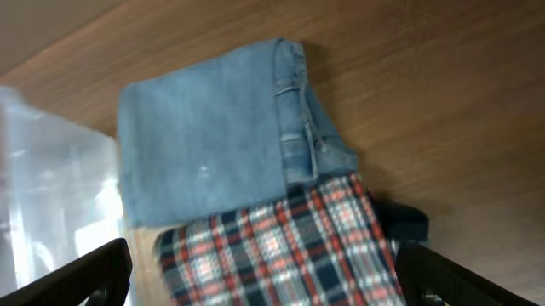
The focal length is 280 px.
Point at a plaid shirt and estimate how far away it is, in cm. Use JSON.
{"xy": [281, 254], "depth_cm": 25.3}
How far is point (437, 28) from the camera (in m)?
0.290
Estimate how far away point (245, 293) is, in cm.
26.0
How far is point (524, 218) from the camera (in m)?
0.249
